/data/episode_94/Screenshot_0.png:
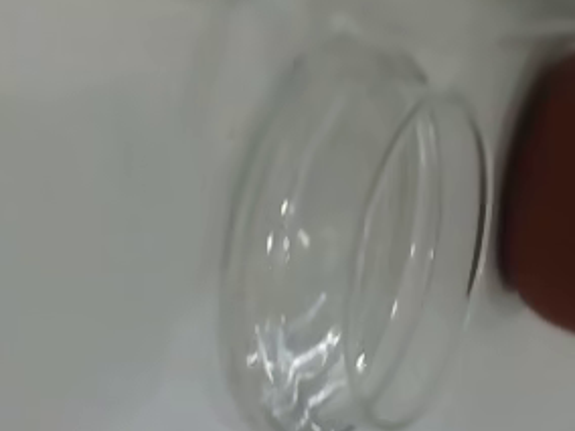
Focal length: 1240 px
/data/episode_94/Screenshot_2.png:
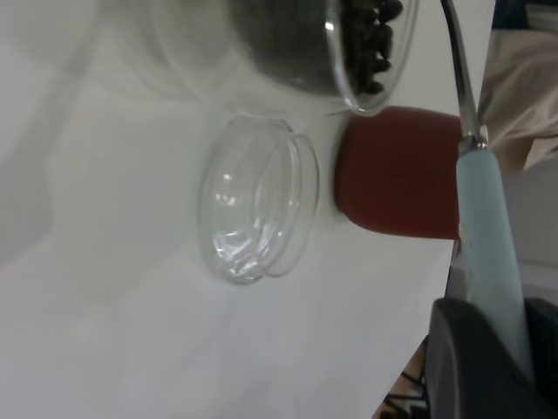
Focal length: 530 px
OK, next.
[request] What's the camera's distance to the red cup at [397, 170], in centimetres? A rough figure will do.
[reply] 35
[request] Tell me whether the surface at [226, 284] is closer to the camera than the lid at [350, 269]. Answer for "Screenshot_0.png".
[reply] yes
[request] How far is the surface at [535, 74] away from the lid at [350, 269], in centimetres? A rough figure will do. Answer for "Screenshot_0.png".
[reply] 12
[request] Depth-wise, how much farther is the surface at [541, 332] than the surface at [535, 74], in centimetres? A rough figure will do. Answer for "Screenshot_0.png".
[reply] 7
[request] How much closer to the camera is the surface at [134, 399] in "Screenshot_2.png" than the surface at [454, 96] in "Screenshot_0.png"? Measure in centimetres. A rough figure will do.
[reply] 9
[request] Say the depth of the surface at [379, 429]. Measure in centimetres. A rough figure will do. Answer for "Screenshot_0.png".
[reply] 33
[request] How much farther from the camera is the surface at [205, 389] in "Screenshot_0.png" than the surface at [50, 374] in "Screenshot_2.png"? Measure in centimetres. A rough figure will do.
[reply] 6
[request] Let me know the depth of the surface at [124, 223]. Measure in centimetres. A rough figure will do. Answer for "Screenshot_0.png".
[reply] 21
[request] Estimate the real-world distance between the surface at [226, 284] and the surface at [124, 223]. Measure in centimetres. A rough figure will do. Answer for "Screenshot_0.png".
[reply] 4
